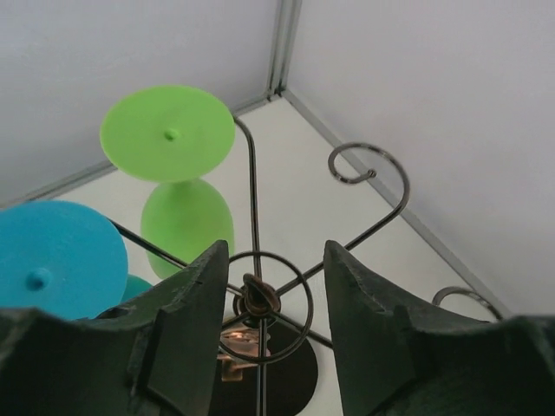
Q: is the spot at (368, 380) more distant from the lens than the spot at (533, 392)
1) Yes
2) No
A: 1) Yes
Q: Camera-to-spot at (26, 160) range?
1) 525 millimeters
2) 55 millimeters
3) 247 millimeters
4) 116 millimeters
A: 1) 525 millimeters
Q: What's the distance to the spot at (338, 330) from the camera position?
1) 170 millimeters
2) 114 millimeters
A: 2) 114 millimeters
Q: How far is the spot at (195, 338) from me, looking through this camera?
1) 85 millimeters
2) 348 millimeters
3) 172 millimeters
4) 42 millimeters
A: 1) 85 millimeters
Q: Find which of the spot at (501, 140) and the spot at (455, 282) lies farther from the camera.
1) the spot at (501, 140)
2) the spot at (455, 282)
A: 2) the spot at (455, 282)
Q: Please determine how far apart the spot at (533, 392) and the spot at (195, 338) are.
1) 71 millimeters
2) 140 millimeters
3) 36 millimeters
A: 1) 71 millimeters
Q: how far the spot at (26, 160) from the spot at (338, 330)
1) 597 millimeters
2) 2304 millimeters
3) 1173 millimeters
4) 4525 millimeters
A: 1) 597 millimeters
